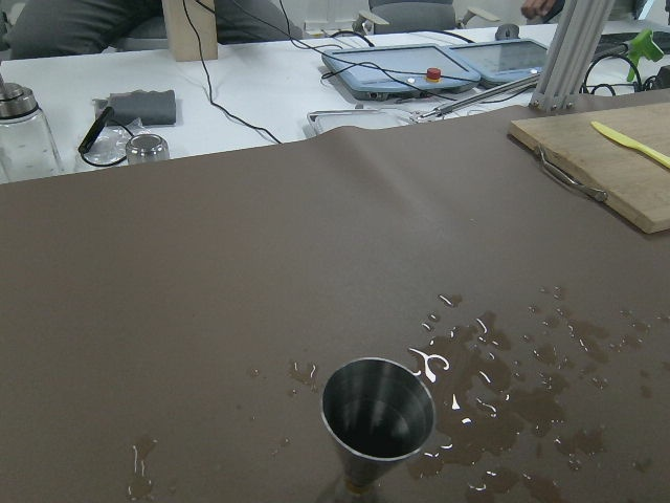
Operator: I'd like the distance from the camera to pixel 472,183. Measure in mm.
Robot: 557
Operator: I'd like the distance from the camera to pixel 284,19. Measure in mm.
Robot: 1304
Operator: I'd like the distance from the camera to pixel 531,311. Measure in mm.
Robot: 410
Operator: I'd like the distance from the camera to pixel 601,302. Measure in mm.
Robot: 426
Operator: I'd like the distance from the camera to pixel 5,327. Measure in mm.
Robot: 355
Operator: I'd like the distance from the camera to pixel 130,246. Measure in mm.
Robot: 432
